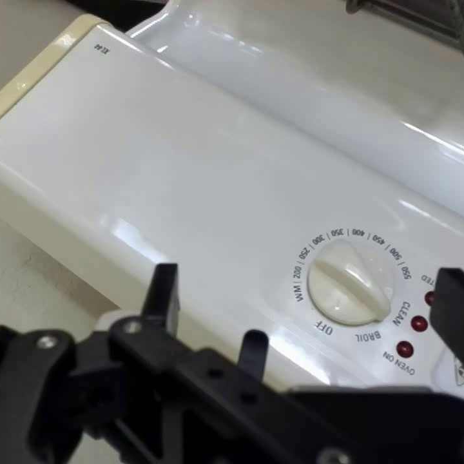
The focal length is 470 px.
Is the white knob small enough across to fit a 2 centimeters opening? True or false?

false

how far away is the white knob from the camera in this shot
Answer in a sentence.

Relative to the camera, the white knob sits at a depth of 27.2 centimeters.

